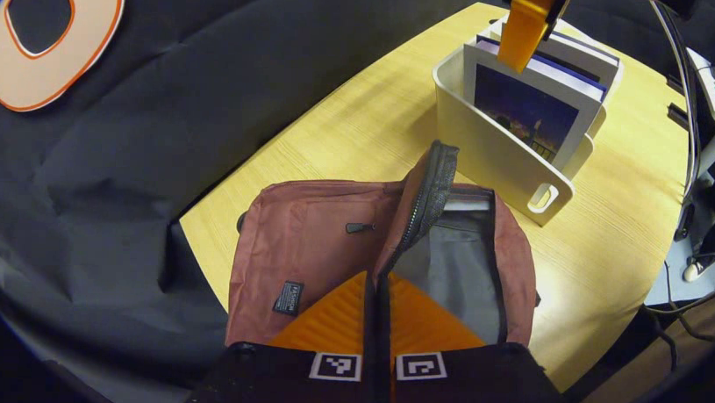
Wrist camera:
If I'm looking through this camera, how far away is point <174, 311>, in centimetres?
38.5 cm.
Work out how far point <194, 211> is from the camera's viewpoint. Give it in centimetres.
50.4 cm.
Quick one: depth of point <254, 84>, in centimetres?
38.9 cm.
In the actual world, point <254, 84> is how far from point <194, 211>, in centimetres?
31.2 cm.
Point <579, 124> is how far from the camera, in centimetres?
19.9 cm.
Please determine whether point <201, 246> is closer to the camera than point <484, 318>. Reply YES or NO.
NO.
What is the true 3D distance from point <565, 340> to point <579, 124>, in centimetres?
32.5 cm.
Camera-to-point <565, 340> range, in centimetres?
26.4 cm.
